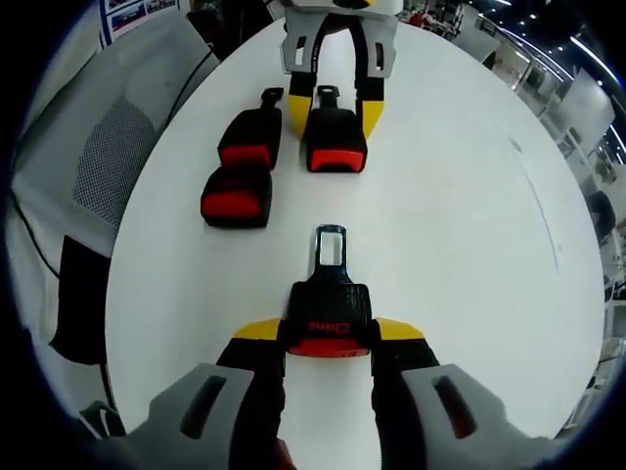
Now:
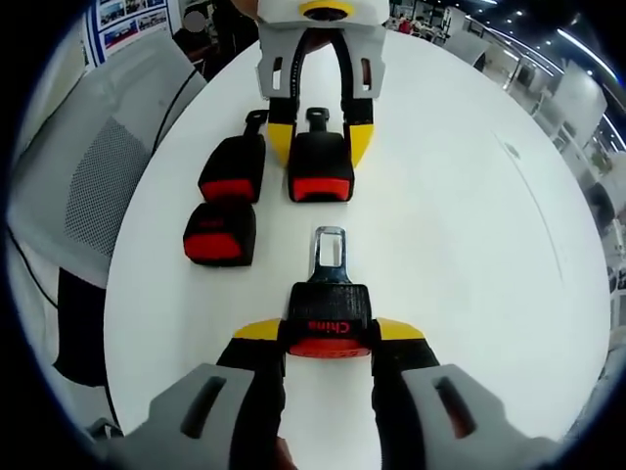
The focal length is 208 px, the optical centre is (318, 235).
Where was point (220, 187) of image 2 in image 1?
[239, 152]
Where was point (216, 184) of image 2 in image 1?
[235, 149]
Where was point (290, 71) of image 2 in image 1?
[311, 50]
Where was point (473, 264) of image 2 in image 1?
[476, 242]
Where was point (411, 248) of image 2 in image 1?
[418, 220]
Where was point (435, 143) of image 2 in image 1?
[443, 129]
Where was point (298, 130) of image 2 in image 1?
[313, 105]
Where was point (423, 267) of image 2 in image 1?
[428, 239]
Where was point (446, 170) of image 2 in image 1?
[452, 154]
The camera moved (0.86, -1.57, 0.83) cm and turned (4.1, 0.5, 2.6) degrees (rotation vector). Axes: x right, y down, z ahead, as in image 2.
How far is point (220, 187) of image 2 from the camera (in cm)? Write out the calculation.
Match in image 1: (239, 152)
Lens distortion: too large to triangulate
Depth by eye ≈ 15.2 cm
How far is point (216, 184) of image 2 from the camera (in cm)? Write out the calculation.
Match in image 1: (235, 149)
Lens distortion: too large to triangulate
Depth by eye ≈ 14.9 cm
